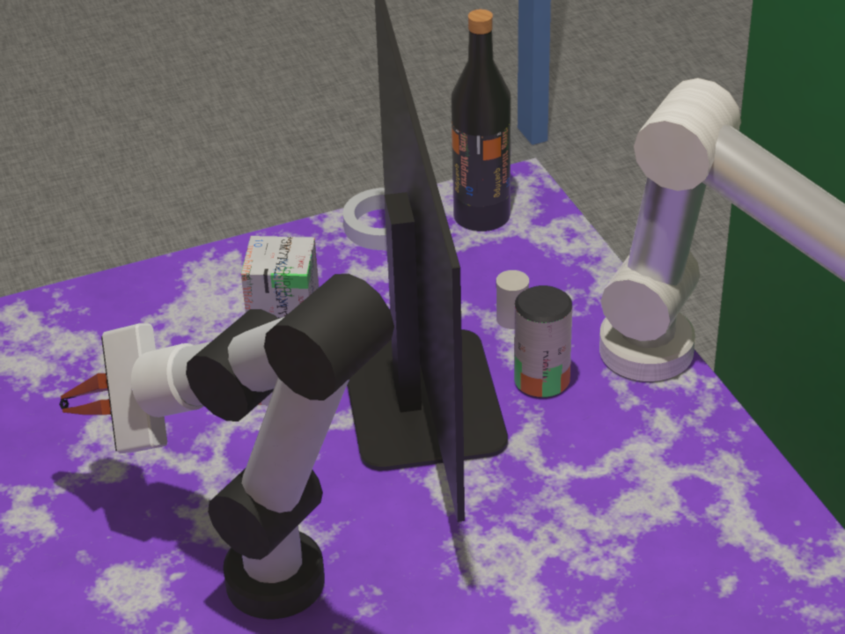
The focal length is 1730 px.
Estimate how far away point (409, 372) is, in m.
1.966
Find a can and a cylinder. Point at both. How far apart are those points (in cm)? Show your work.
Can: at (542, 341), depth: about 197.0 cm
Cylinder: at (507, 295), depth: about 209.6 cm
Difference in the image plane: about 6.3 cm
Depth difference = 209.6 - 197.0 = 12.6 cm
Distance = sqrt(difference in the image plane^2 + depth difference^2) = sqrt(6.3^2 + 12.6^2) = 14.1 cm
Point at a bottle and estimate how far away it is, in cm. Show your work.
Position in the image: (481, 135)
Edges: (451, 120), (510, 120)
Size in pixels = 510 - 451 = 59 px
Actual size: about 7.3 cm
Depth = focal length * actual size / size in pixels = 1730 * 7.3 / 59 = 214.1 cm
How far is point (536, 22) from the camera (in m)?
3.516
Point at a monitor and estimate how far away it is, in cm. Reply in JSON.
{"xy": [421, 314], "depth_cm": 189.6}
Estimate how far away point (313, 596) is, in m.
1.787
